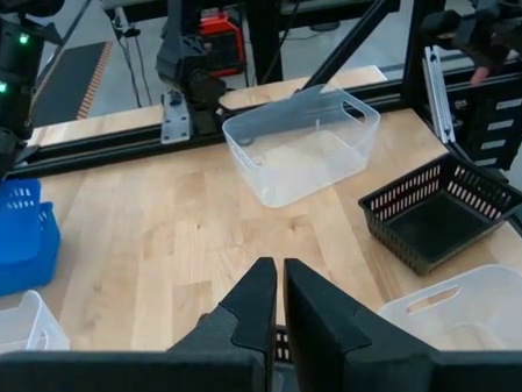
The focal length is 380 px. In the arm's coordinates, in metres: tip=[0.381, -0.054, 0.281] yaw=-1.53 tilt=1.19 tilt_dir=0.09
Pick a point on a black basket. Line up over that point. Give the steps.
Black basket: at (431, 213)
Where the gripper would land: below the image
Gap right in the image ≈ 0.196 m
Gap up in the image ≈ 0.287 m
Image right, in the arm's axes = (cos(yaw), sin(yaw)) = (cos(-1.53), sin(-1.53)) = (0.041, -0.999)
Image up, in the arm's axes = (-sin(yaw), cos(yaw)) = (0.999, 0.041)
Move = gap right × image right + gap up × image up = 0.196 × (0.041, -0.999) + 0.287 × (0.999, 0.041) = (0.295, -0.184) m
Target = tip + move = (0.381, -0.054) + (0.295, -0.184) = (0.676, -0.238) m
Distance to move = √(0.295² + (-0.184)²) = 0.348 m
Lined up already (within 0.02 m)? 0.348 ≥ 0.02, so no
